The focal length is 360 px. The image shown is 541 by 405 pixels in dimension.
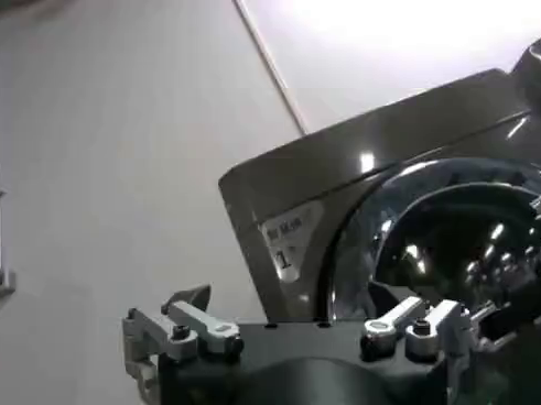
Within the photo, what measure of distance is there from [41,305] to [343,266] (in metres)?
1.256

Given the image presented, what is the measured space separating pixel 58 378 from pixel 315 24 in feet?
6.399

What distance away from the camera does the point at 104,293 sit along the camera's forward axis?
1.365 meters

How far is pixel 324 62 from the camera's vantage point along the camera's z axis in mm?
1808

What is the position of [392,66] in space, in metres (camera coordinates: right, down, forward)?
(0.596, -0.662, 1.758)

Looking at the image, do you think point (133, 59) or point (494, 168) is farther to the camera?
point (133, 59)

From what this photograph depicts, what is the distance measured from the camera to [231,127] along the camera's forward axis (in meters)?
1.689

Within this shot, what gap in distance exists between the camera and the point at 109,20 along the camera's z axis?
2.077m

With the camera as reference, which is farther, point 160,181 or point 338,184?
point 160,181

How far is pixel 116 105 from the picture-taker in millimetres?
1790

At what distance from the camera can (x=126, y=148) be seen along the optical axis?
167.0 cm

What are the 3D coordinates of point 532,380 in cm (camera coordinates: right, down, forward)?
(38.4, 26.0, 52.4)

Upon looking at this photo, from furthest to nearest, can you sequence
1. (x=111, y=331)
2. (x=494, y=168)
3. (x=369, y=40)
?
(x=369, y=40) > (x=111, y=331) > (x=494, y=168)

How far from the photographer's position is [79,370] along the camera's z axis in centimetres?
124.2

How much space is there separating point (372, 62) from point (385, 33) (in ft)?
0.711

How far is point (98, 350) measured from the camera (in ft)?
4.161

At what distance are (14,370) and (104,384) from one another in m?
0.327

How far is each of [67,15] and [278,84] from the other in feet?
4.510

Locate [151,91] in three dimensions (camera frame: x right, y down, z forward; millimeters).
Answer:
(-592, -552, 1813)

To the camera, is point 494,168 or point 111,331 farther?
point 111,331

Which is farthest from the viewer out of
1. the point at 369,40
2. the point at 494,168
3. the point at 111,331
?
the point at 369,40

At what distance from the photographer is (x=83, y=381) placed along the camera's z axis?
4.018 feet

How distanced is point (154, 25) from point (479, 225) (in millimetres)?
2018
